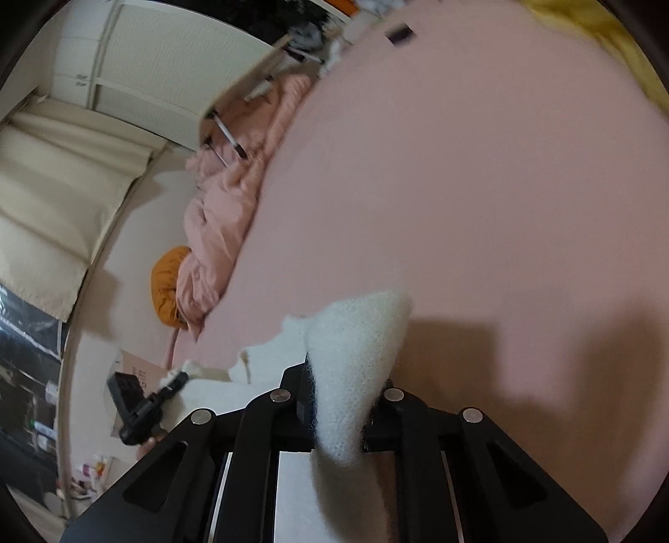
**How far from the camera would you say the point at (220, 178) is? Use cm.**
About 70.7 centimetres.

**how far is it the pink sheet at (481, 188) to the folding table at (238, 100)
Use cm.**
About 109.9 centimetres.

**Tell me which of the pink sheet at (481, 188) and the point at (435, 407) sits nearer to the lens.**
The point at (435, 407).

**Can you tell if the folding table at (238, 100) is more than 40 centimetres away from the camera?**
Yes.

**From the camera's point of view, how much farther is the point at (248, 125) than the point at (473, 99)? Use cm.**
About 62.0 centimetres.

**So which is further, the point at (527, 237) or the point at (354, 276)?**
The point at (354, 276).

